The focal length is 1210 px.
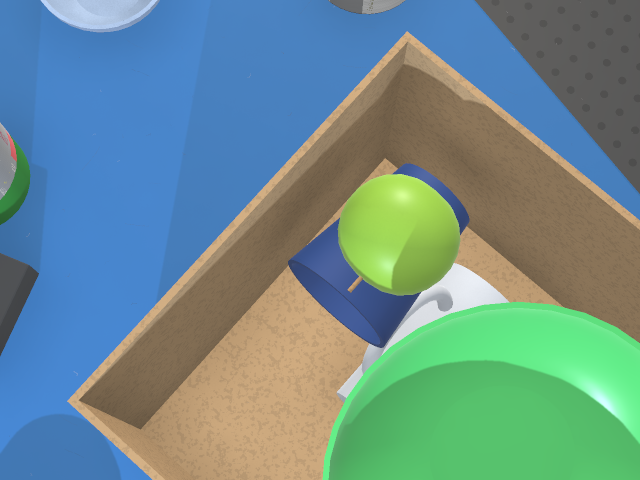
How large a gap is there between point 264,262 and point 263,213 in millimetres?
109

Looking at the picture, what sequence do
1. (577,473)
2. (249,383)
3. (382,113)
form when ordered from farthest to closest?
(249,383), (382,113), (577,473)

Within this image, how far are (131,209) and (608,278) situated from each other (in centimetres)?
33.3

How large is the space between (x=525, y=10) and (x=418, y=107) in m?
1.242

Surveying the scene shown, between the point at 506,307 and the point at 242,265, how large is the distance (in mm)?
180

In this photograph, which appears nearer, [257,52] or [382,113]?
[382,113]

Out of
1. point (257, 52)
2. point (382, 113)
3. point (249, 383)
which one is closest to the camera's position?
point (382, 113)

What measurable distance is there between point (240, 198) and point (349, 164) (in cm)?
12.1

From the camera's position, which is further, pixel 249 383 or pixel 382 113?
pixel 249 383

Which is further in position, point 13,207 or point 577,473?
point 13,207

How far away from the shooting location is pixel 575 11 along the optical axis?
6.219 feet

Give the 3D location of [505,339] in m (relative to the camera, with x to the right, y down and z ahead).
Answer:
(0.096, 0.051, 0.626)

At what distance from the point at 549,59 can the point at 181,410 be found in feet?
4.003

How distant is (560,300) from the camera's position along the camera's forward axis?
823 mm

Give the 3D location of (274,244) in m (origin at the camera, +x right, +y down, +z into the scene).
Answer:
(-0.028, 0.003, 0.738)

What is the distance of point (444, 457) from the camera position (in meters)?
0.649

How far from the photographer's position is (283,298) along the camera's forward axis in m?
0.831

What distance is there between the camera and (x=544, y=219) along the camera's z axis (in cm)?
71.3

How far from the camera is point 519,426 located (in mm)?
645

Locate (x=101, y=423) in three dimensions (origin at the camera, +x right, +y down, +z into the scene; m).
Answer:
(-0.108, 0.090, 0.597)

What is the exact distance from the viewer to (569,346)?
24.46 inches

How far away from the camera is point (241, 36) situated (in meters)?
0.876

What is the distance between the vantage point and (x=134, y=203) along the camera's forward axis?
2.784ft
